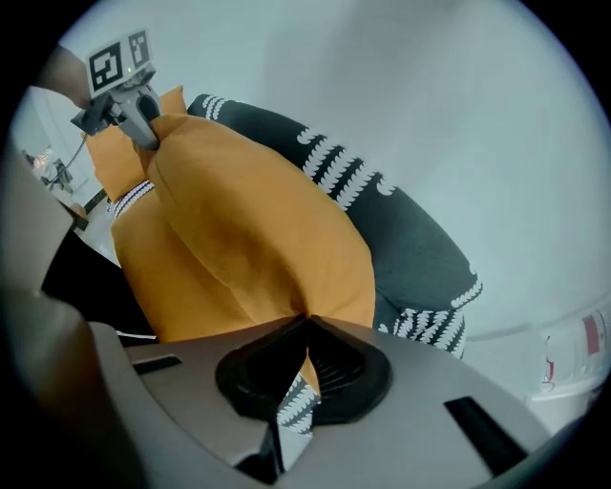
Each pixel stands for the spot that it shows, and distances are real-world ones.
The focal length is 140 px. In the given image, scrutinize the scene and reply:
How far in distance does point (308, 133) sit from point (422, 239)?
17.52 inches

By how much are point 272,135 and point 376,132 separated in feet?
1.028

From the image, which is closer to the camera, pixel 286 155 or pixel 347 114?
pixel 347 114

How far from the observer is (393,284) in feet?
1.443

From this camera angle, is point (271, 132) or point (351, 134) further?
point (271, 132)

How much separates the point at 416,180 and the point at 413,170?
0.027m

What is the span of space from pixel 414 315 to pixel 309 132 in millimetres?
739

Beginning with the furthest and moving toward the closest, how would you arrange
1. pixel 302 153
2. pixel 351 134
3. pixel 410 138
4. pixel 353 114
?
pixel 302 153 → pixel 351 134 → pixel 353 114 → pixel 410 138

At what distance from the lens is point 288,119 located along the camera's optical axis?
1.245ft

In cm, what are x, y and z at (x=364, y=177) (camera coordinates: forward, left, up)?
(34.5, -15.0, 17.7)

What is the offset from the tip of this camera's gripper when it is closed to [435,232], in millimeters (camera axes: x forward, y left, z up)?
(216, -365, 86)

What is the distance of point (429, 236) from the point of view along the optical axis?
32.9 centimetres

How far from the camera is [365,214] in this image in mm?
382

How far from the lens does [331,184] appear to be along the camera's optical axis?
0.386 m

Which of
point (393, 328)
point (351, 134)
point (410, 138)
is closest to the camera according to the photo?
point (410, 138)

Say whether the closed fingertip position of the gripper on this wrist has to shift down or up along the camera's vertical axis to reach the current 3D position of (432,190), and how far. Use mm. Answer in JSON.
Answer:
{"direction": "up", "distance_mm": 196}

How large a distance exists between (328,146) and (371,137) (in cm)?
11.9

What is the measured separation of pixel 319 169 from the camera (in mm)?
382

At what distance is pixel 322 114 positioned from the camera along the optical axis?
1.085 feet

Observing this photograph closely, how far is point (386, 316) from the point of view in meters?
0.469

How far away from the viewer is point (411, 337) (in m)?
0.425

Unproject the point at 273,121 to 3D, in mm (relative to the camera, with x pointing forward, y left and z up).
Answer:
(384, 110, 403)

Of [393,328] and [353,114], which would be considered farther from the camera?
[393,328]

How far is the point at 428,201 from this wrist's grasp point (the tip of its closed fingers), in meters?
0.438

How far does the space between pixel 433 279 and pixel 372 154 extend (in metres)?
0.417

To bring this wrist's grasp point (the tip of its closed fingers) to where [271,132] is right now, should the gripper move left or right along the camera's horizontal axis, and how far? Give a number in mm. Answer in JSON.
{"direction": "left", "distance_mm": 108}

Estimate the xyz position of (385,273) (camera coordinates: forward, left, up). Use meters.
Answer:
(0.435, -0.256, -0.095)
